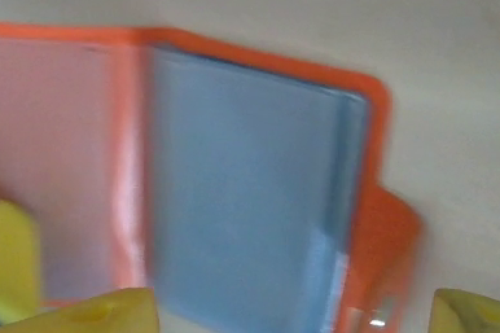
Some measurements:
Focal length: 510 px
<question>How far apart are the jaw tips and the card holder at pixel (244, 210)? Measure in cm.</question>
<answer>approximately 6.5 cm</answer>
